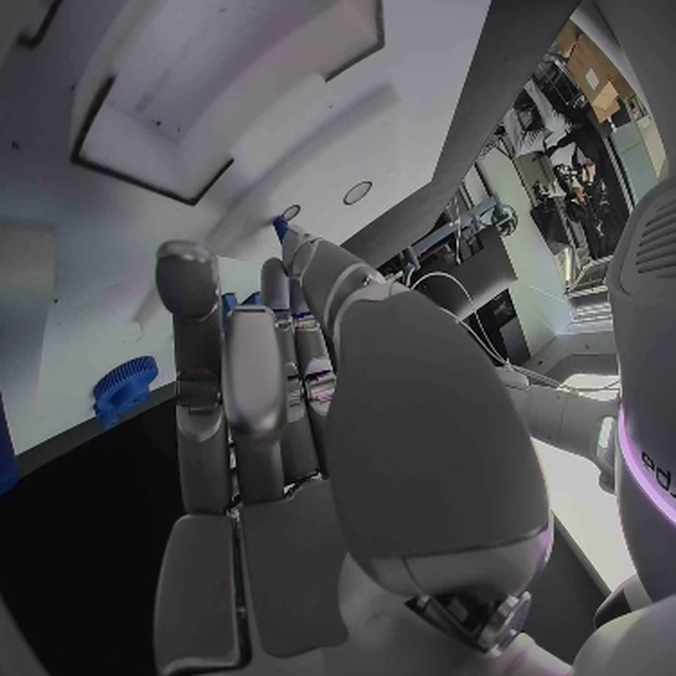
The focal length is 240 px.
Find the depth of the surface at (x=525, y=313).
It's roughly 282.7 cm from the lens.
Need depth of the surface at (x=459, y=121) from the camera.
Depth: 14.0 cm.
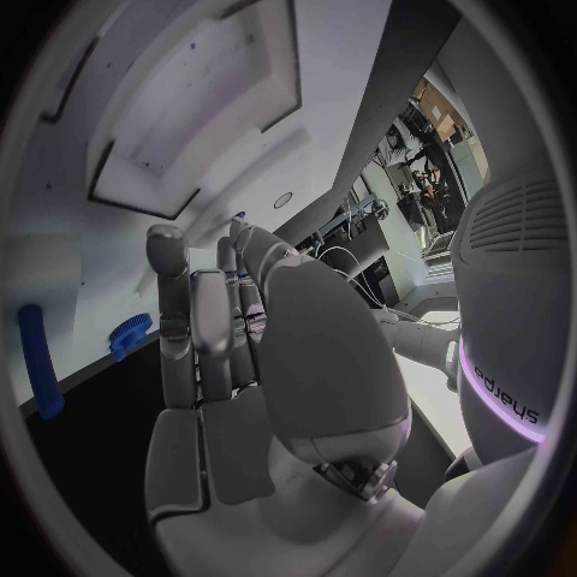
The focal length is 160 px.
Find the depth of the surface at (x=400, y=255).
It's roughly 296.2 cm from the lens.
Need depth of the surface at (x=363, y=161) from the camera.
Depth: 21.6 cm.
